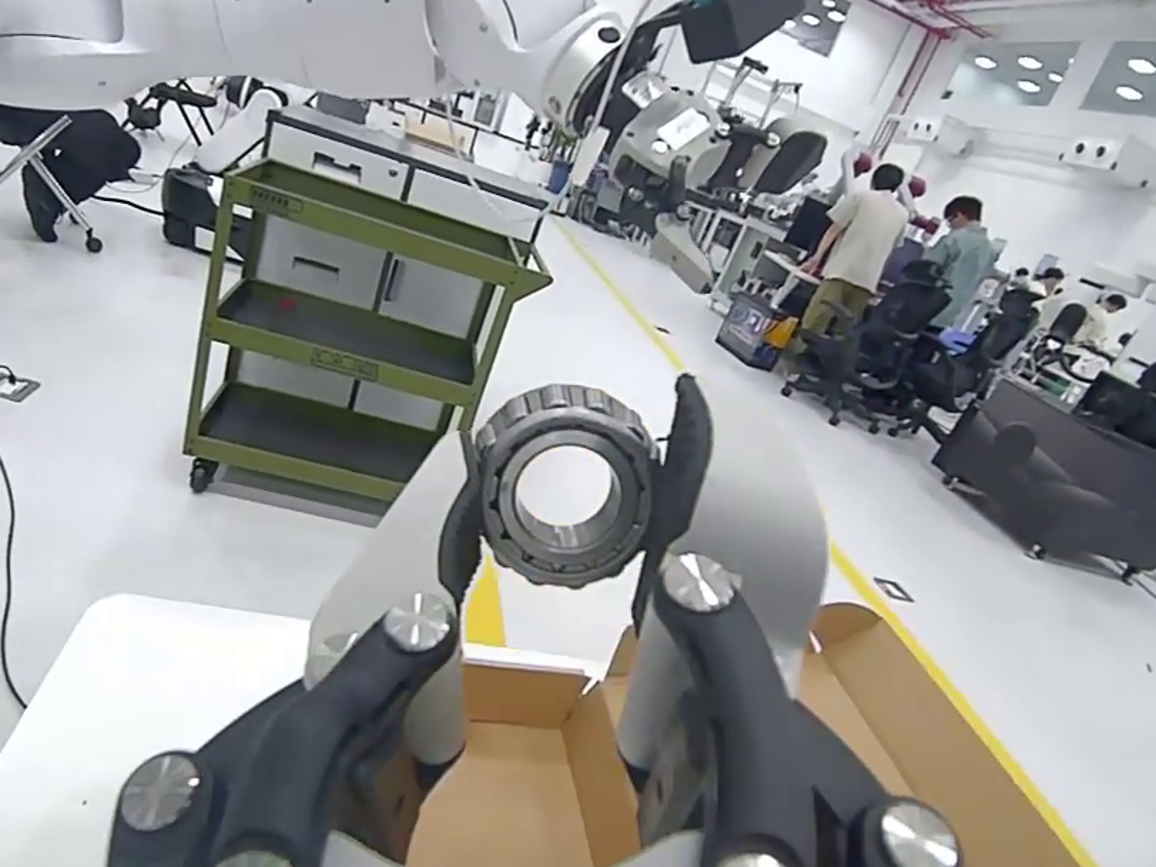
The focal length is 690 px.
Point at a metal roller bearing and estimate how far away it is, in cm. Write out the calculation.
Location: (540, 419)
Endpoints: (559, 383), (579, 585)
Size in the image = sqrt((579 - 559)^2 + (585 - 383)^2) = 203 px
Actual size ≈ 3.8 cm
Depth = focal length * actual size / size in the image = 690 * 3.8 / 203 = 12.9 cm
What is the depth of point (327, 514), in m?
1.723
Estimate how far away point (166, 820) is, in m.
0.067
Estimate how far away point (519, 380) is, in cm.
272.1
